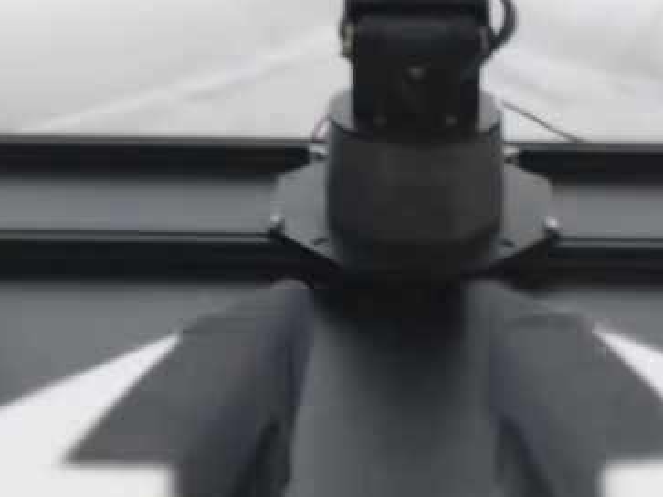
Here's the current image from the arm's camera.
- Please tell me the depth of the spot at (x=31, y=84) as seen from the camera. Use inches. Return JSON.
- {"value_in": 41.3}
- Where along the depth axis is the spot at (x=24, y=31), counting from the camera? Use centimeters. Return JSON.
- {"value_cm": 102.5}
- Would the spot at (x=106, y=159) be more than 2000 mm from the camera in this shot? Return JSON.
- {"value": false}
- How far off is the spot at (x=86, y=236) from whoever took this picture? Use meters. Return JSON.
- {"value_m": 0.815}
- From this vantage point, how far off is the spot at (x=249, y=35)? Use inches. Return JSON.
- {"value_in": 42.4}
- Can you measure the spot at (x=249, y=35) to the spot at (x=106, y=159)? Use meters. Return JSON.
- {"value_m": 0.202}
